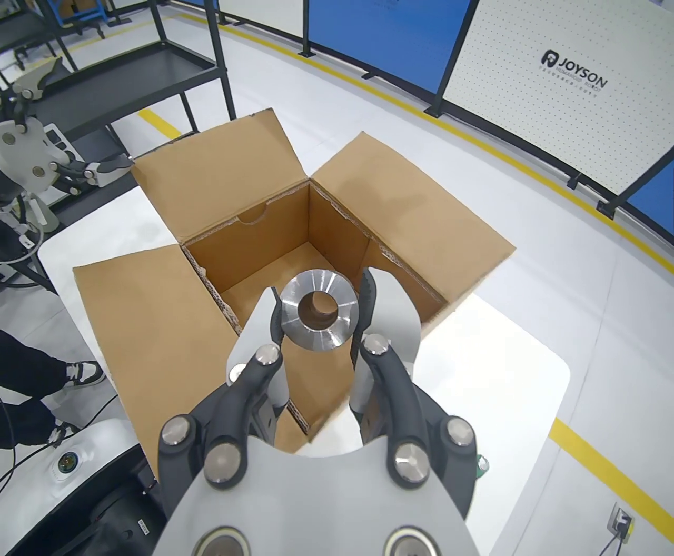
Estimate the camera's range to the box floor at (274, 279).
About 19.8 inches.
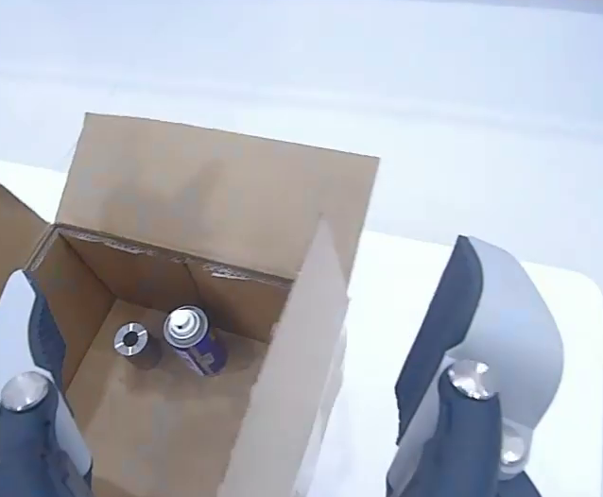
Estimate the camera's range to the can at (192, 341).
About 16.8 inches.
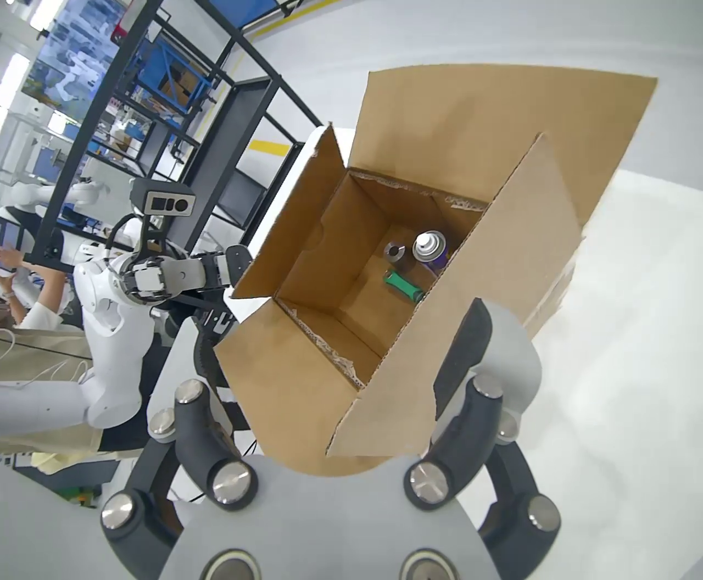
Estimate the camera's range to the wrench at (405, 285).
About 17.0 inches.
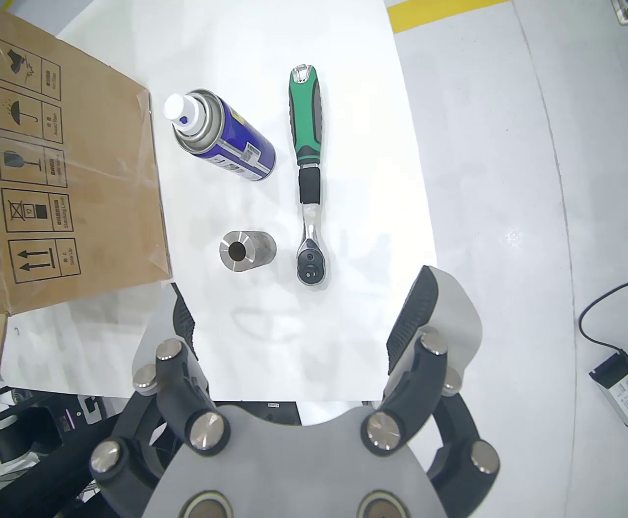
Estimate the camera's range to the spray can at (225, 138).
About 6.6 inches.
